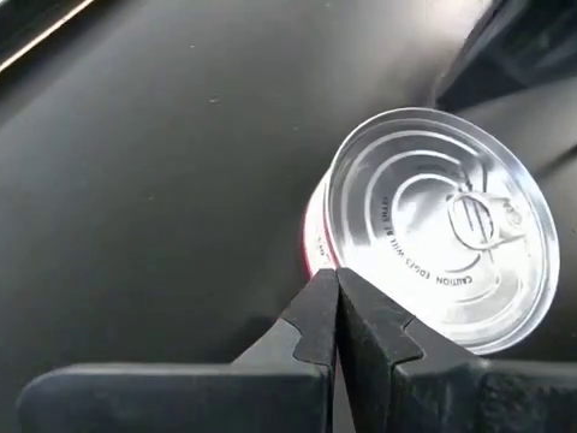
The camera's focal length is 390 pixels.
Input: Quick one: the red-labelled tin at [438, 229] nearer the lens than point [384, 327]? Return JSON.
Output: {"estimate": false}
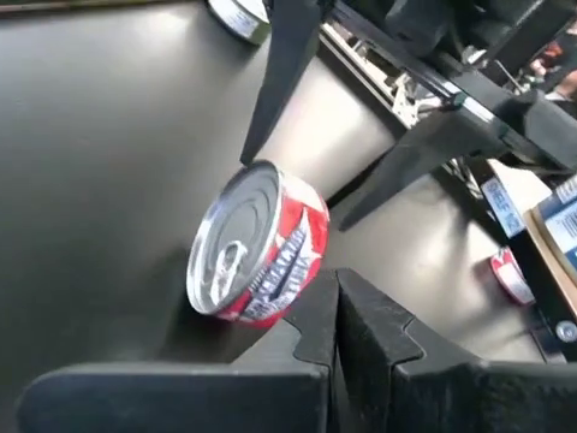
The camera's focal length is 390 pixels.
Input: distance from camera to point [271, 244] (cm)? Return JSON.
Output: {"estimate_cm": 15.7}
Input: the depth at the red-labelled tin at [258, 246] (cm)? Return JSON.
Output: {"estimate_cm": 16.4}
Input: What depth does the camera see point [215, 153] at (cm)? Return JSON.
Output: {"estimate_cm": 30.5}
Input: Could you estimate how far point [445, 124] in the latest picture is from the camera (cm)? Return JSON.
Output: {"estimate_cm": 15.9}
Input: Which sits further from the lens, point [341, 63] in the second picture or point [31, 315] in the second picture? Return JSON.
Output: {"estimate": "point [341, 63] in the second picture"}
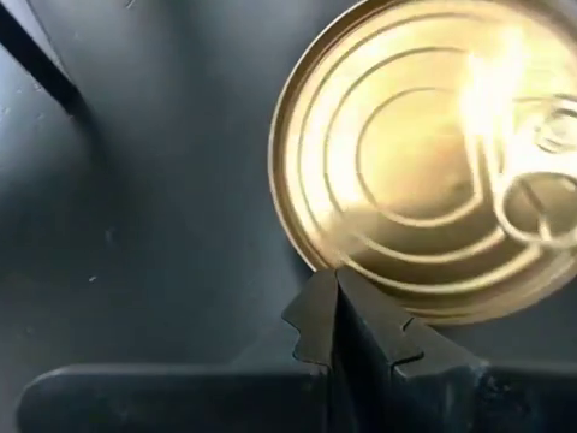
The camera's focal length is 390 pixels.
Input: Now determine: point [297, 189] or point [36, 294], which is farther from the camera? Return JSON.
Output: {"estimate": "point [36, 294]"}
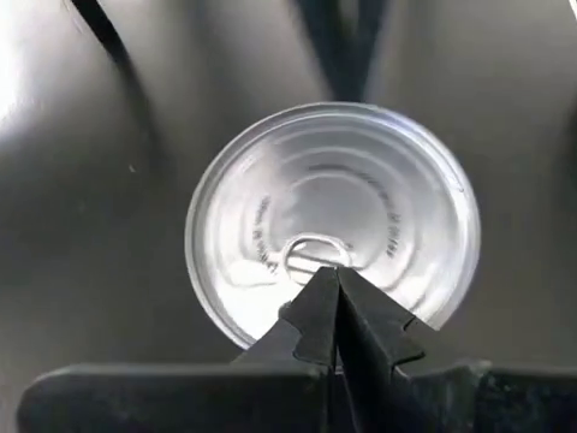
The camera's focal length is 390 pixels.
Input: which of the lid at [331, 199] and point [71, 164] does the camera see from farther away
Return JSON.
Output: {"estimate": "point [71, 164]"}
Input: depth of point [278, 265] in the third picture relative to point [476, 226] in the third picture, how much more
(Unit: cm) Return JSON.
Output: {"estimate_cm": 3.0}
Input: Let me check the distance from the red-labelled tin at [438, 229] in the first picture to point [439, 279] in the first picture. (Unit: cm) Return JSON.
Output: {"estimate_cm": 1.6}
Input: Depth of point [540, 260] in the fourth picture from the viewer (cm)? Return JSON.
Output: {"estimate_cm": 12.3}
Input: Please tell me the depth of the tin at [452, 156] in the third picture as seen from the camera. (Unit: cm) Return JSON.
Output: {"estimate_cm": 10.6}
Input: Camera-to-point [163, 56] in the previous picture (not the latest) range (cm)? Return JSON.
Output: {"estimate_cm": 17.3}
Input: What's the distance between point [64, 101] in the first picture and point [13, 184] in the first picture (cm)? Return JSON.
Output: {"estimate_cm": 3.6}
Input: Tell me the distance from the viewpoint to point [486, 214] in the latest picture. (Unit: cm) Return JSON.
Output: {"estimate_cm": 13.1}
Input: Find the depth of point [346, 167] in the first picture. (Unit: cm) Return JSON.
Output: {"estimate_cm": 11.9}
